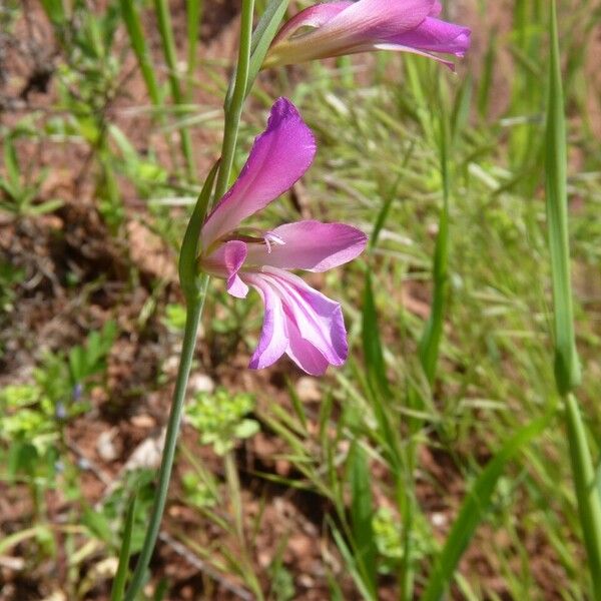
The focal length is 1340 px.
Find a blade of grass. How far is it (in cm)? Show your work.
Position in the image: (438, 273)
Edge pixels: (430, 384), (446, 119)
Apparent span = √((446 − 430)² + (384 − 119)²) = 265 px
True span ≈ 6.5 cm
Depth = focal length × true span / apparent span = 1340 × 6.5 / 265 = 32.9 cm
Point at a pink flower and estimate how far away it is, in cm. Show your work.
Position in the image: (280, 250)
Edge pixels: (276, 100), (303, 369)
Apparent span = √((303 − 276)² + (369 − 100)²) = 270 px
True span ≈ 4.7 cm
Depth = focal length × true span / apparent span = 1340 × 4.7 / 270 = 23.3 cm
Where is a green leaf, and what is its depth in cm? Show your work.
Position in the image: (363, 516)
Edge pixels: (355, 442), (375, 596)
Apparent span = √((375 − 355)² + (596 − 442)²) = 155 px
True span ≈ 4.0 cm
Depth = focal length × true span / apparent span = 1340 × 4.0 / 155 = 34.6 cm
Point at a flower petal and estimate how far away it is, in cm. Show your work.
Position in the image: (263, 170)
Edge pixels: (205, 248), (302, 118)
Apparent span = √((302 − 205)² + (248 − 118)²) = 162 px
True span ≈ 2.8 cm
Depth = focal length × true span / apparent span = 1340 × 2.8 / 162 = 23.2 cm
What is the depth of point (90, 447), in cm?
40.4
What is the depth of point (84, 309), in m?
0.438
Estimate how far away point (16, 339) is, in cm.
40.9
